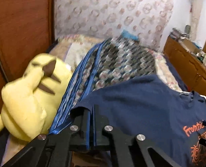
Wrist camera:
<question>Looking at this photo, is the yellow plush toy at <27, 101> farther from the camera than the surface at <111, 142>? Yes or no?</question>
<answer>Yes.</answer>
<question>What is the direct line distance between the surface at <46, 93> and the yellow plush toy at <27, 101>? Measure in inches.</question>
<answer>3.3 in.</answer>
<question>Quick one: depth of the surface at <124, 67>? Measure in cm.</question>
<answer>18.5 cm.</answer>
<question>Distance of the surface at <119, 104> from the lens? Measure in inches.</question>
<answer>5.1 in.</answer>
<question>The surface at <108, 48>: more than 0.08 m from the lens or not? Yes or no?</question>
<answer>Yes.</answer>
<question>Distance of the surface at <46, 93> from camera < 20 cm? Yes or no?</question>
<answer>No.</answer>
